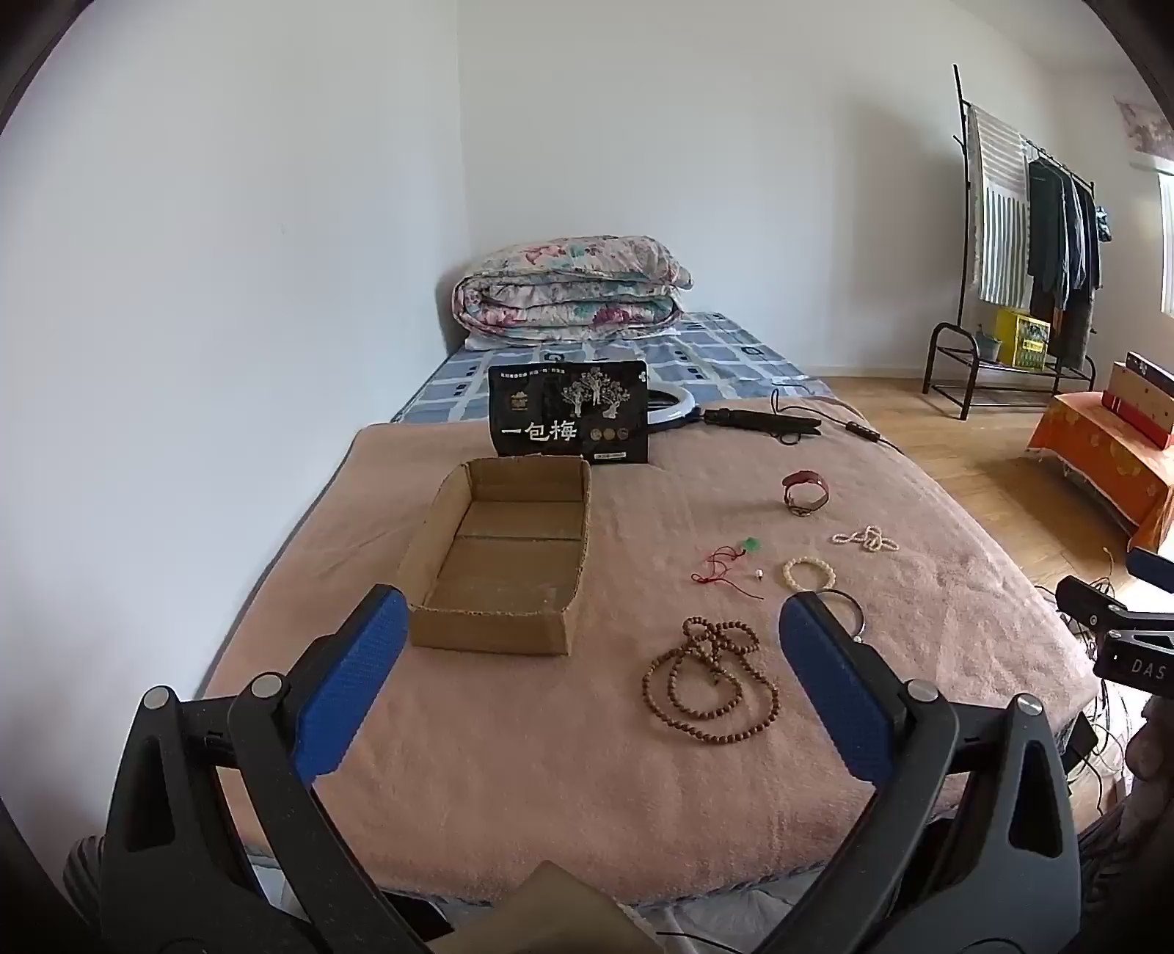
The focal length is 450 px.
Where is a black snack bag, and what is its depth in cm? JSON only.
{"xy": [577, 409], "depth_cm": 66.2}
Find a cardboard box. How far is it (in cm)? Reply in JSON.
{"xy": [491, 571], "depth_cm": 47.5}
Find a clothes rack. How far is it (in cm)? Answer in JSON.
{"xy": [963, 352], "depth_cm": 157.3}
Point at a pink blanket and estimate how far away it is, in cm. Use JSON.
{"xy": [478, 770], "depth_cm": 27.9}
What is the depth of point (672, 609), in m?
0.420
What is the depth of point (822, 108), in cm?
135.6
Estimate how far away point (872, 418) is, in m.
1.546
